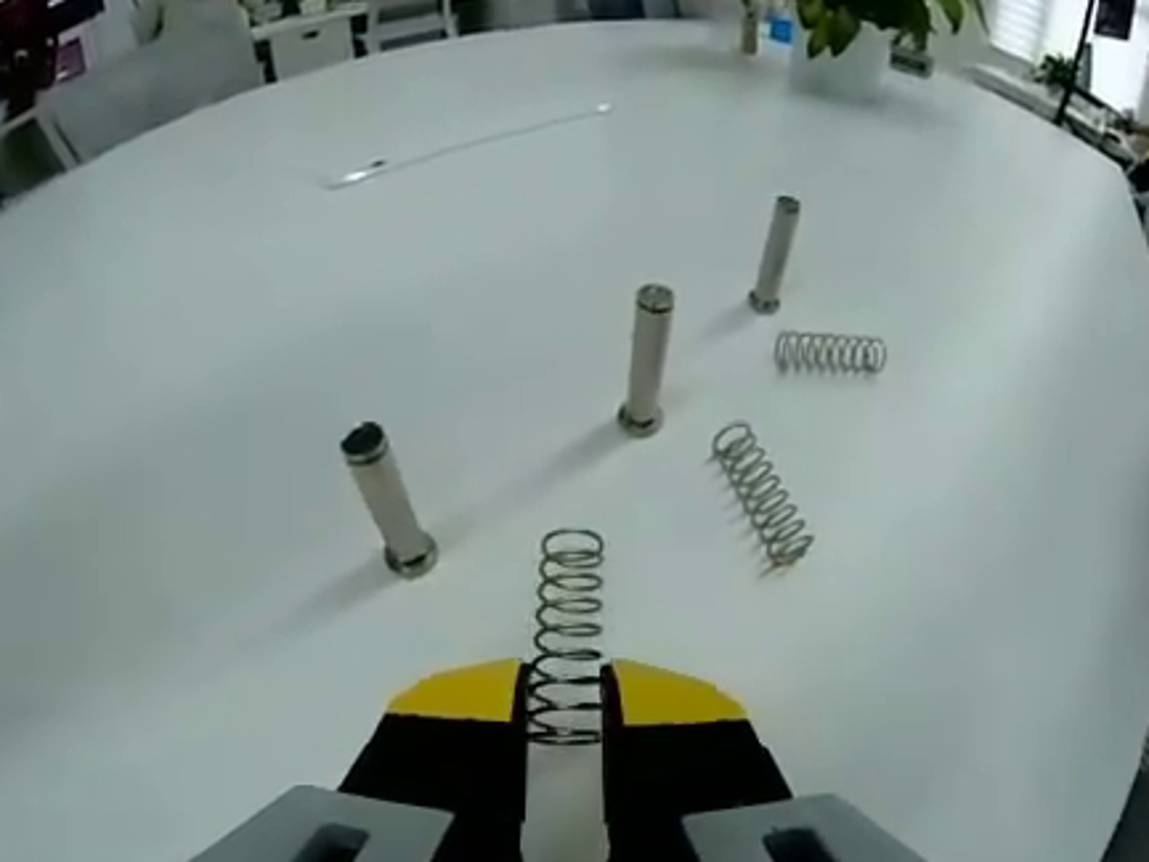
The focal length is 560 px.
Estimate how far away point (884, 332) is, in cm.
25.7
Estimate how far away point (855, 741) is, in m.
0.126
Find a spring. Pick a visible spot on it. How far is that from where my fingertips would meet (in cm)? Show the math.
Where the fingertips would meet: at (591, 669), depth ≈ 11.6 cm
Spring: at (569, 701), depth ≈ 14.2 cm
Forward = object depth - fingertip depth = 14.2 - 11.6 = 2.6 cm
Right of the fingertips ≈ -0.5 cm
Down from the fingertips ≈ 2.4 cm
Distance = √(forward² + right² + down²) = √(2.6² + (-0.5)² + 2.4²) = 3.6 cm
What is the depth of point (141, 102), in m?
0.716
